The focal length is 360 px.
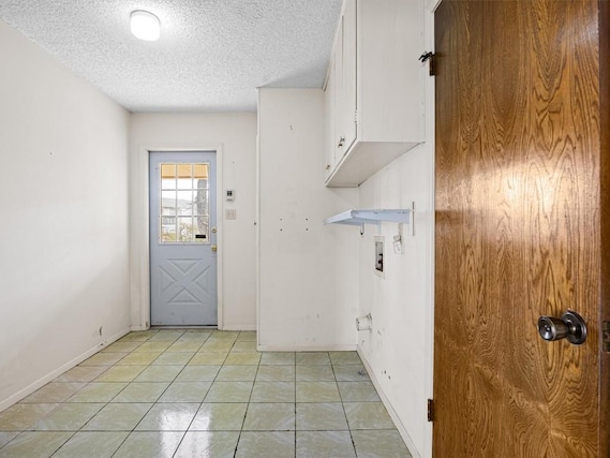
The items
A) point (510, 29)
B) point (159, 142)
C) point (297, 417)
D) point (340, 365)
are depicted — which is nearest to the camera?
point (510, 29)

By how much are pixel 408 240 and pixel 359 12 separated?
1105mm

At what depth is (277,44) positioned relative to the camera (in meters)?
2.56

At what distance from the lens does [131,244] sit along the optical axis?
400 cm

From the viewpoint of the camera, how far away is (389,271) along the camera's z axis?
2.21m

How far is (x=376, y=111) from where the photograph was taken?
167 centimetres

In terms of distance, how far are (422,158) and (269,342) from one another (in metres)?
2.30

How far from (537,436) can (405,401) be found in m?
1.05

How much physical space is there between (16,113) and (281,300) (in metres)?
2.38

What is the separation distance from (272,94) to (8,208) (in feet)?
7.13

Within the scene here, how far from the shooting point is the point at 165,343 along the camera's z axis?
352cm

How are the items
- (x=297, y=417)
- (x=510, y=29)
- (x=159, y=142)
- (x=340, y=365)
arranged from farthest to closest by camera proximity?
1. (x=159, y=142)
2. (x=340, y=365)
3. (x=297, y=417)
4. (x=510, y=29)

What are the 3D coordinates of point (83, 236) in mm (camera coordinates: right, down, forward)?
(-1898, 64, 3114)

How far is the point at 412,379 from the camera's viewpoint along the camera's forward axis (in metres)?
1.80

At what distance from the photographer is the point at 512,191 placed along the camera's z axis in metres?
1.00

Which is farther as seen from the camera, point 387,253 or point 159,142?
point 159,142

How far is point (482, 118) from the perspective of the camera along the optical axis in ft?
3.79

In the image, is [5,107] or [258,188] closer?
[5,107]

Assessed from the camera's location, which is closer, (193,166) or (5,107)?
(5,107)

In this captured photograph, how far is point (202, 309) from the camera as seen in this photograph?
162 inches

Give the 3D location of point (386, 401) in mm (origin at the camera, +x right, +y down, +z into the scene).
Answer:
(499, 1058, 2233)

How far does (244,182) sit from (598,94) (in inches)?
138

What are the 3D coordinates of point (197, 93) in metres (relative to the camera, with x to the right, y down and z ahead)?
(-1.01, -1.28, 3.45)
